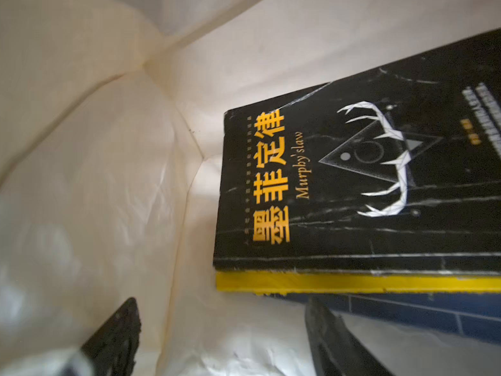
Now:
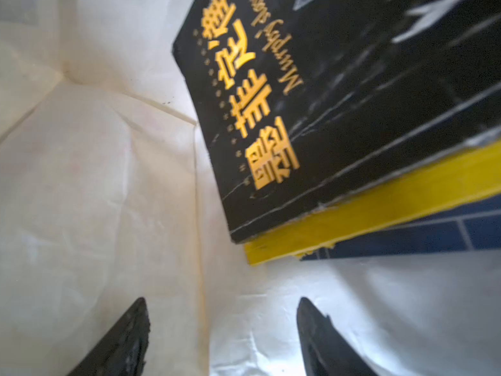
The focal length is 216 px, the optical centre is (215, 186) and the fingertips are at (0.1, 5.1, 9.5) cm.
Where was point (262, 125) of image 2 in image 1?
[273, 204]
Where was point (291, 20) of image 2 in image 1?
[315, 164]
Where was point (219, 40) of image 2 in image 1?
[264, 136]
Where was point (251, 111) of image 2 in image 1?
[269, 191]
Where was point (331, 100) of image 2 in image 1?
[321, 218]
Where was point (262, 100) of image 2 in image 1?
[280, 191]
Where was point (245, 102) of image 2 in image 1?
[267, 184]
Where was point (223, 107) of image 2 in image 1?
[248, 175]
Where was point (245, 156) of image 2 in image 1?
[252, 215]
